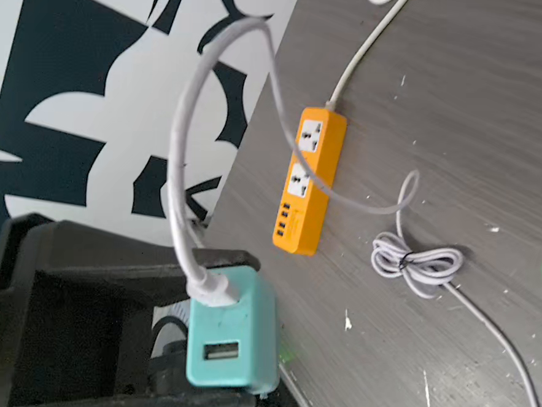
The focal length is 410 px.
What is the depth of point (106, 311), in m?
0.189
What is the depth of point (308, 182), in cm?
47.0
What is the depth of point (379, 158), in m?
0.443
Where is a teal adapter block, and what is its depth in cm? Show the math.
Position in the image: (232, 354)
Endpoints: (189, 329), (278, 329)
Size in the image = 278 - 189 = 89 px
Actual size ≈ 3.3 cm
Depth = focal length × actual size / size in the image = 410 × 3.3 / 89 = 15.2 cm
